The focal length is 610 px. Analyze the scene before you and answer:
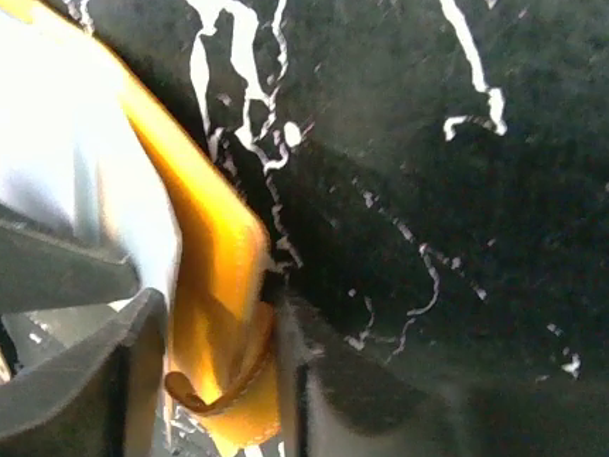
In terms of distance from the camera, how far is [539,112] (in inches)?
3.63

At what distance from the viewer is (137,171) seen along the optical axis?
0.497 feet

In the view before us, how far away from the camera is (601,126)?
88mm

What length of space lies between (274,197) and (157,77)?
4.1cm

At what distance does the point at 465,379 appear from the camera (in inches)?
5.01

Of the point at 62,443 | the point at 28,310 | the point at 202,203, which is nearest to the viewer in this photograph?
the point at 62,443

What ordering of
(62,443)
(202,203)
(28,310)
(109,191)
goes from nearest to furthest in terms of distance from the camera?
1. (62,443)
2. (202,203)
3. (109,191)
4. (28,310)

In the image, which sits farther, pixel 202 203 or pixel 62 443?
pixel 202 203

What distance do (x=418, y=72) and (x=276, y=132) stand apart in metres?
0.036

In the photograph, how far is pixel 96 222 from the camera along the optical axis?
178 millimetres

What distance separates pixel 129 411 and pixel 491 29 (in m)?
0.076

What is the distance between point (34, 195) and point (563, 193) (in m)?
0.155

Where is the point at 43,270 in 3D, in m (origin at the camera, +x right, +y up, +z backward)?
(-0.080, -0.013, -0.180)

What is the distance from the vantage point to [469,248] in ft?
0.365

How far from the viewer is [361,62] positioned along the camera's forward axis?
107 mm

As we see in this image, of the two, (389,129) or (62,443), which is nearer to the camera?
(62,443)

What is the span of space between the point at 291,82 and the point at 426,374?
0.067 meters

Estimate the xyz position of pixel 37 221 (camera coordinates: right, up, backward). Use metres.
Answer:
(-0.086, 0.002, -0.189)

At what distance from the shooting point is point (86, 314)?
24.5cm

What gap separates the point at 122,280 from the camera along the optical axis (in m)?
0.183

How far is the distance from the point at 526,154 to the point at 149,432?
0.254ft

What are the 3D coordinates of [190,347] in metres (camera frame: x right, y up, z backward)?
(-0.031, -0.032, -0.161)

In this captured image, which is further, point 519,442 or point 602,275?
point 602,275
